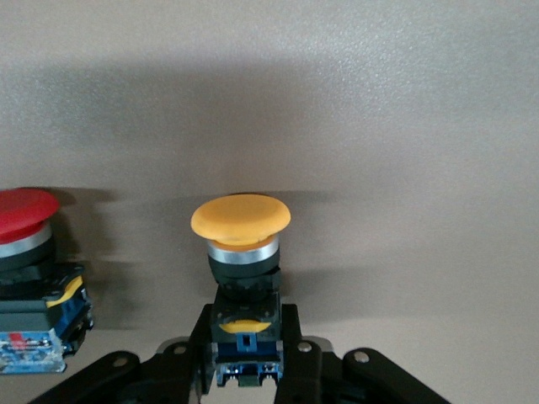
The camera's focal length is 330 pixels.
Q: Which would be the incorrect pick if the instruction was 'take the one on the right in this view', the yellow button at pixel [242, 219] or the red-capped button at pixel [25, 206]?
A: the red-capped button
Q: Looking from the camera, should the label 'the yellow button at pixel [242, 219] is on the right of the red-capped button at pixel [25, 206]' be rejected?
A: no
